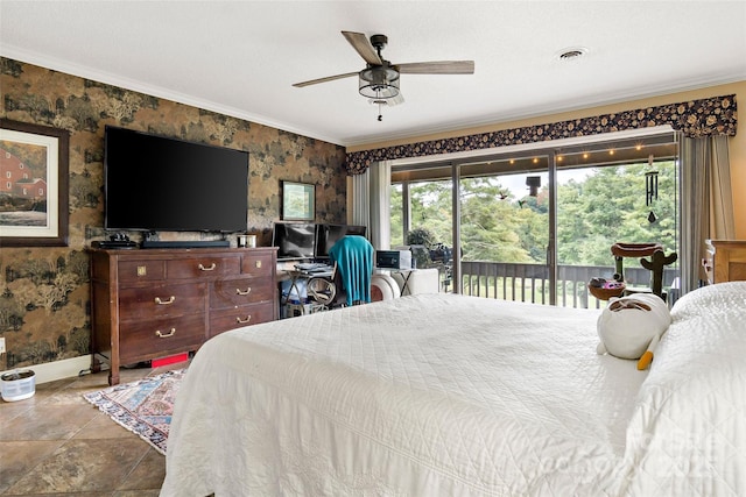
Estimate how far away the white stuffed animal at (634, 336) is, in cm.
137.9
